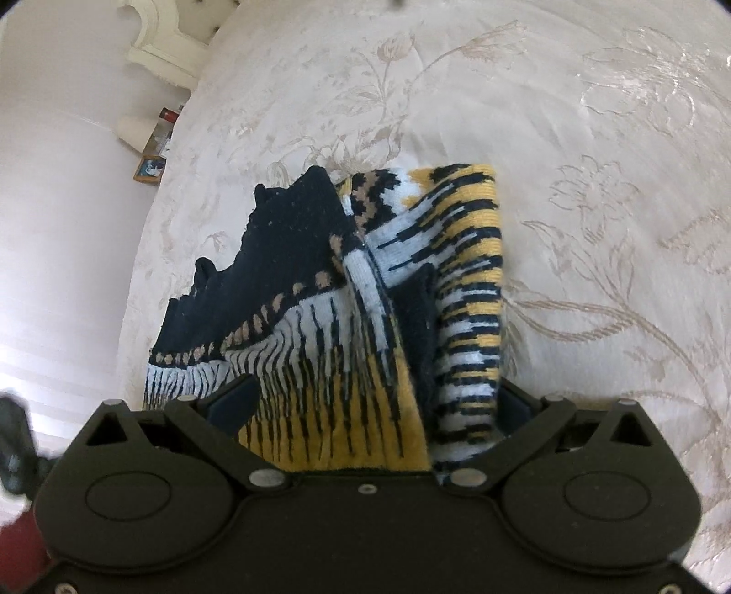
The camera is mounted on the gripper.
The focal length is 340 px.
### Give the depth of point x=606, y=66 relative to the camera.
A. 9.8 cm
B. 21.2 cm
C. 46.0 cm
A

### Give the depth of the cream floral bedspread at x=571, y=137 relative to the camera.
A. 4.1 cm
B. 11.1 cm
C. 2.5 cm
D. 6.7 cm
B

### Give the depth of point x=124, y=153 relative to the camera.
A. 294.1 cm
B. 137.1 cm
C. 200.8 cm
B

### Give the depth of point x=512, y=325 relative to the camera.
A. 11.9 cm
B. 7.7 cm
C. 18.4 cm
A

